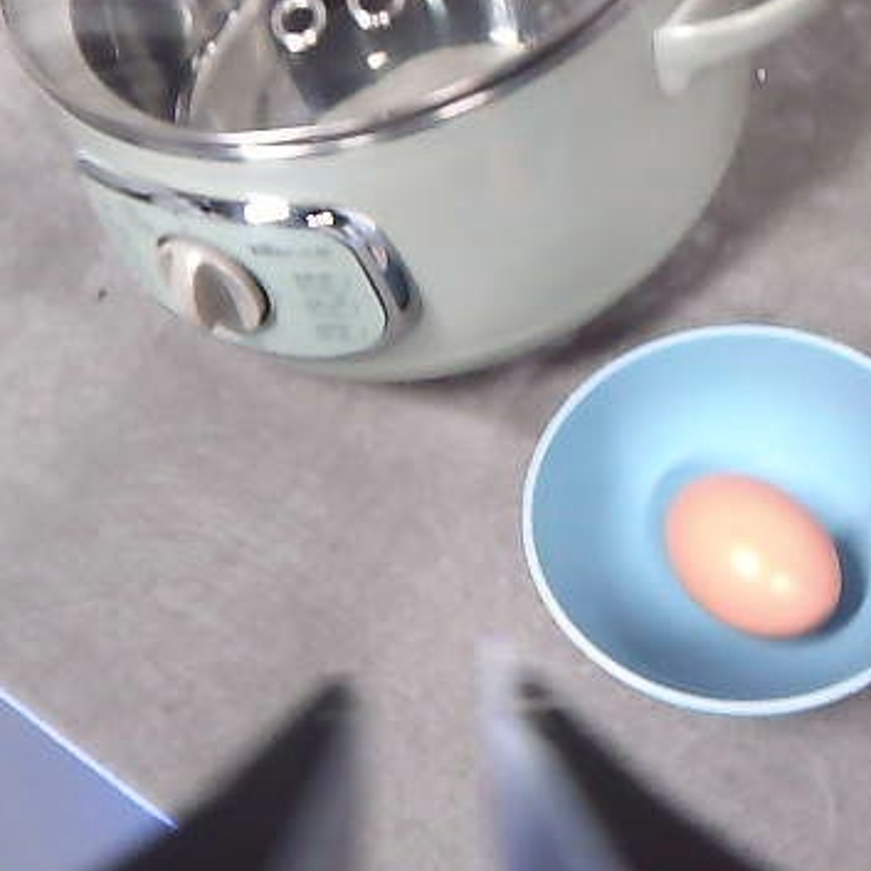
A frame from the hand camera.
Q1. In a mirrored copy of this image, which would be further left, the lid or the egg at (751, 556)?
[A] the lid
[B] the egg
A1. [B] the egg

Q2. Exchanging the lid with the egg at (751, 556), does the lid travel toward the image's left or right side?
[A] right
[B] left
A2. [A] right

